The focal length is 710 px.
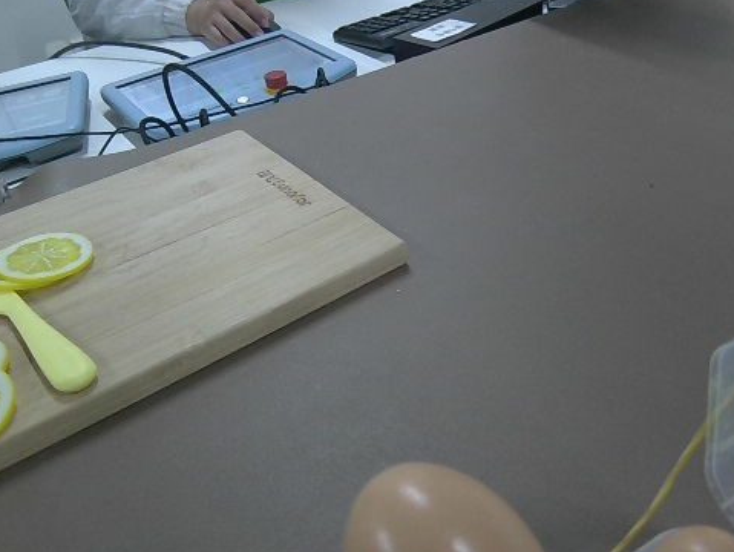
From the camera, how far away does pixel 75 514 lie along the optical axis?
1.106 ft

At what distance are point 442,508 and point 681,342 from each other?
270 mm

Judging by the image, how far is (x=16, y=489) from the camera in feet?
1.159

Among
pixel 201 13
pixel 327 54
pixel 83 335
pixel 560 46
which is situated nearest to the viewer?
pixel 83 335

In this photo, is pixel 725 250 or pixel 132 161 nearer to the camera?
pixel 725 250

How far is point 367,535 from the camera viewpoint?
0.155m

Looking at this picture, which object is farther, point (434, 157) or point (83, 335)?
point (434, 157)

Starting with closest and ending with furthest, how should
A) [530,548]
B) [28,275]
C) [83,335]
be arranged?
[530,548], [83,335], [28,275]

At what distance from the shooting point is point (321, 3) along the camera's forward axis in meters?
1.340

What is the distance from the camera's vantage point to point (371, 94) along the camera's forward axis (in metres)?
0.695

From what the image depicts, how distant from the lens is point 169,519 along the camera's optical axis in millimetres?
329

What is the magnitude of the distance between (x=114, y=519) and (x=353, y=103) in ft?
1.499

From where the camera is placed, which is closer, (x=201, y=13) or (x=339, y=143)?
(x=339, y=143)

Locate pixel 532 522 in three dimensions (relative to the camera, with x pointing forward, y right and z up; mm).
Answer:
(303, 70, -105)

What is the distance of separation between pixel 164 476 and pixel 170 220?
0.215m

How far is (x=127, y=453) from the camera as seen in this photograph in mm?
363

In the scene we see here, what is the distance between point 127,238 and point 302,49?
62.1 cm

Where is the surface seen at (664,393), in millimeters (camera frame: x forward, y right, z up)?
(349, 148, -59)

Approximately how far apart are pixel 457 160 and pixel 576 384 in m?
0.258

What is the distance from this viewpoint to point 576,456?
327 mm

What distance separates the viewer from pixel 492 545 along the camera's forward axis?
14.7 centimetres

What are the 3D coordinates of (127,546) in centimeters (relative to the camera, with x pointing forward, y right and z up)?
(32.0, -10.4, -11.7)

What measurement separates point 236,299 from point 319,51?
2.222 ft
